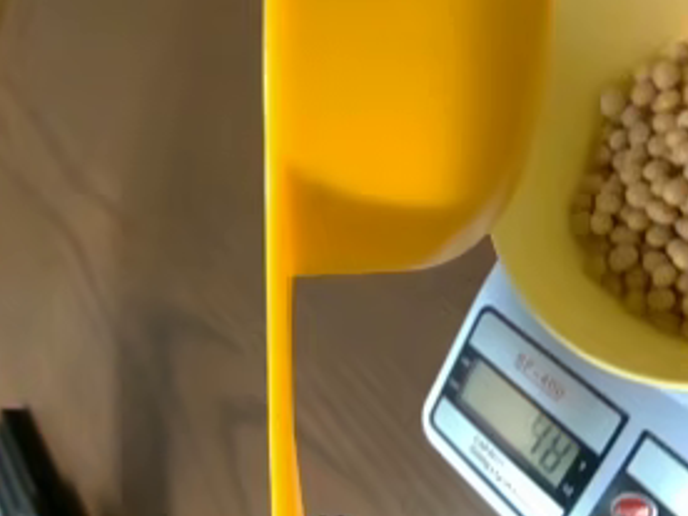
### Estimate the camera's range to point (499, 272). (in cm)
Around 29.7 cm.

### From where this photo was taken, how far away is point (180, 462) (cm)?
46.6 cm from the camera.

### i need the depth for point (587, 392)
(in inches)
Roughly 10.5 in.

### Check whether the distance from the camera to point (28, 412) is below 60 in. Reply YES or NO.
YES

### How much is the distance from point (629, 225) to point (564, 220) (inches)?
About 0.7 in, straight-line.

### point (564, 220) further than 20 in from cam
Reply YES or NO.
NO

